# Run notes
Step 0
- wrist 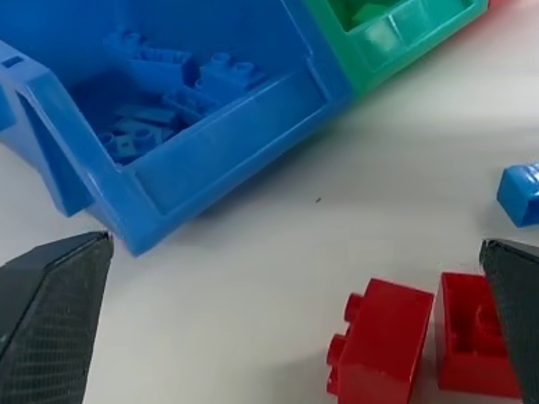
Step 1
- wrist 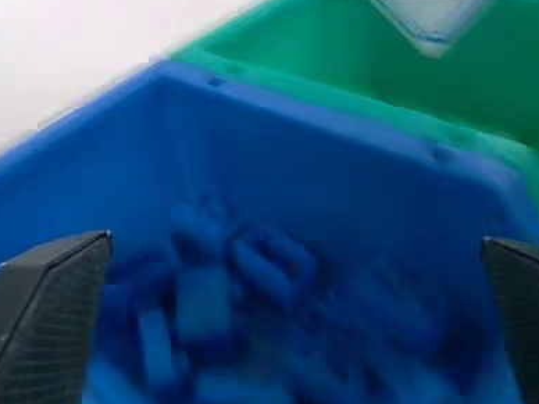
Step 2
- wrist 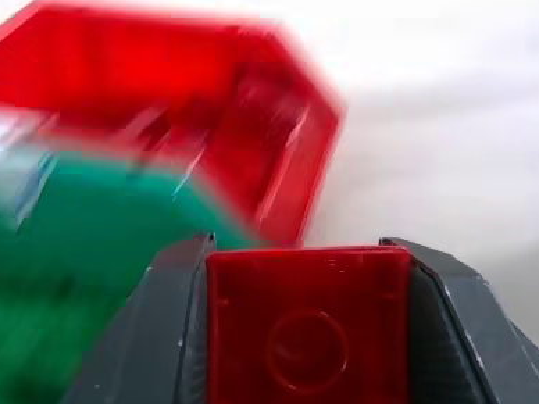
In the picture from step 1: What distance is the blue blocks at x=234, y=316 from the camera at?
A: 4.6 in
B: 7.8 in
B: 7.8 in
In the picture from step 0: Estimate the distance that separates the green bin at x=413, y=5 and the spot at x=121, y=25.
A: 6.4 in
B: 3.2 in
A: 6.4 in
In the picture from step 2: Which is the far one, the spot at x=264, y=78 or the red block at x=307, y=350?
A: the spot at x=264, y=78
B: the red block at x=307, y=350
A: the spot at x=264, y=78
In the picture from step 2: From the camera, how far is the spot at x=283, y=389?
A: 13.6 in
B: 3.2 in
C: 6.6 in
B: 3.2 in
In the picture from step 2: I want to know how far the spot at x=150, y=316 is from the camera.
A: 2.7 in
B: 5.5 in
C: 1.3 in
A: 2.7 in
